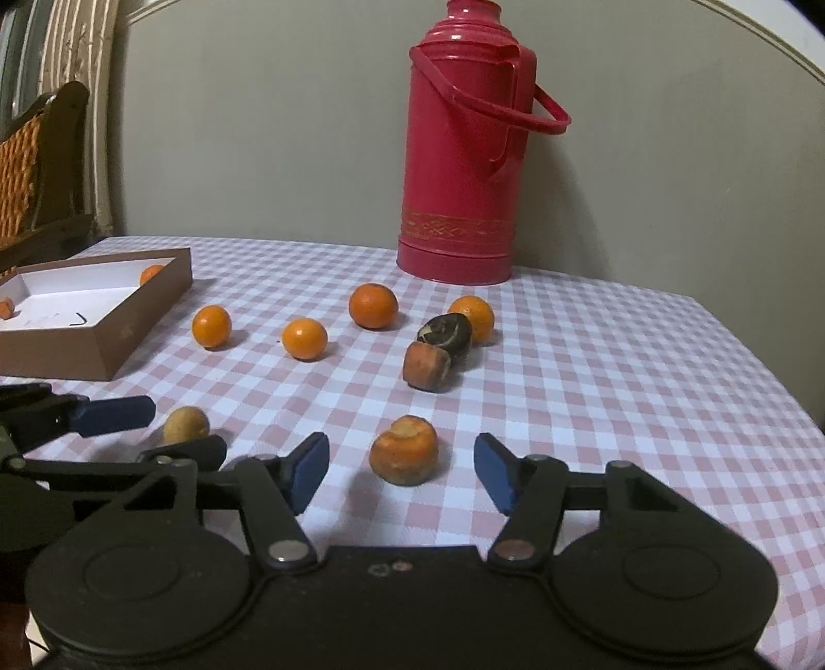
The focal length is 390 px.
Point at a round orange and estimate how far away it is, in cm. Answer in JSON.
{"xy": [304, 336], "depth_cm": 26.7}
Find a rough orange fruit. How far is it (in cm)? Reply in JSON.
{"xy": [374, 305], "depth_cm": 31.4}
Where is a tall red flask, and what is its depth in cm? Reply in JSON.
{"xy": [465, 64], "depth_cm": 32.5}
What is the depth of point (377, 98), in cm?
49.7
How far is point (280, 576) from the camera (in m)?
0.050
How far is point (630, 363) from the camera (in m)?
0.300
